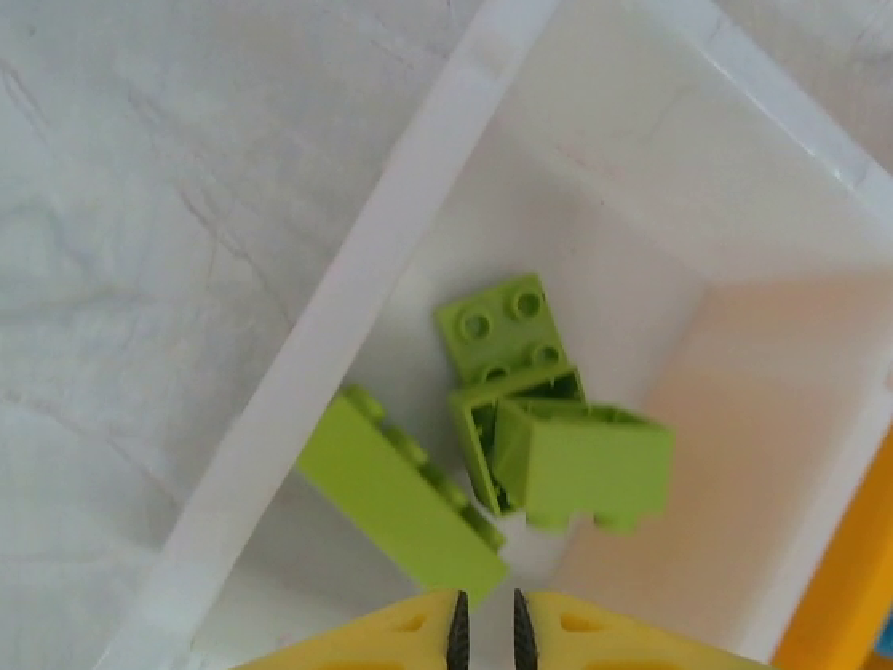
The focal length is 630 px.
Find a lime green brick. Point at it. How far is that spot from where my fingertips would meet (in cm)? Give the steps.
Where the fingertips would meet: at (492, 623), depth ≈ 9.3 cm
Lime green brick: at (360, 462), depth ≈ 14.7 cm
Forward = object depth - fingertip depth = 14.7 - 9.3 = 5.4 cm
Right of the fingertips ≈ -3.1 cm
Down from the fingertips ≈ -1.7 cm
Total distance = sqrt(forward^2 + right^2 + down^2) = sqrt(5.4^2 + (-3.1)^2 + (-1.7)^2) = 6.5 cm
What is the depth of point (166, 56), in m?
0.15
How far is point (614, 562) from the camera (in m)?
0.18
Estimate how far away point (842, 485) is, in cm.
13.6
